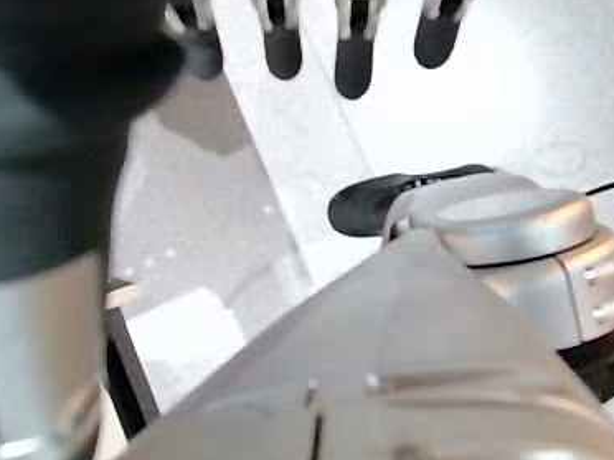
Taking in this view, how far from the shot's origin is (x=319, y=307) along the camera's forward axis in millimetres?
145

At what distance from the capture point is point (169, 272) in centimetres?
70.1

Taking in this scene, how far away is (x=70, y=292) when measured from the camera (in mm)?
65

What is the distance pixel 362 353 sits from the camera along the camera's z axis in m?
0.105

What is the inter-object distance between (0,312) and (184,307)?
66.2 centimetres

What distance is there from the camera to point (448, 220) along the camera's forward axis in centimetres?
24.7

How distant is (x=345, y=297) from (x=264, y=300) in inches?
20.96

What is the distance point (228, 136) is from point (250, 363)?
56.6 cm

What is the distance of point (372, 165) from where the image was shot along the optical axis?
0.617 m

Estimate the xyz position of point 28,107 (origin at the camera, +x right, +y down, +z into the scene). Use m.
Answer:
(-0.027, -0.012, 0.050)

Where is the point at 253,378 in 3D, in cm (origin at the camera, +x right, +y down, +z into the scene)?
(-1.1, 2.9, 10.5)

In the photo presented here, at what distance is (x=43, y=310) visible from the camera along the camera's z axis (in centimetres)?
6.3

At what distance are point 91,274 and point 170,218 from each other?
25.23 inches

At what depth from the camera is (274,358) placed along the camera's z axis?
11.4cm

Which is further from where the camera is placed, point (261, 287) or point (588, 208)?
point (261, 287)

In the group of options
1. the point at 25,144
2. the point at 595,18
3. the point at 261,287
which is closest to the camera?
the point at 25,144

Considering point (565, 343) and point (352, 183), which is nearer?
point (565, 343)

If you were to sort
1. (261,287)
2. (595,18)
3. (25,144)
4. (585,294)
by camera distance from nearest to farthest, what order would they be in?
(25,144) < (585,294) < (595,18) < (261,287)

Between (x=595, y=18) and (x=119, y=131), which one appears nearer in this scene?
(x=119, y=131)

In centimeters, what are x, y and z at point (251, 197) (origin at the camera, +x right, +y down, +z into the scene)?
(-7.1, -4.2, 65.8)

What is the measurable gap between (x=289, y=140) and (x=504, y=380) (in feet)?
1.866

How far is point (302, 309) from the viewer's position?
0.503 feet

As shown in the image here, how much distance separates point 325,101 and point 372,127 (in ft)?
0.211
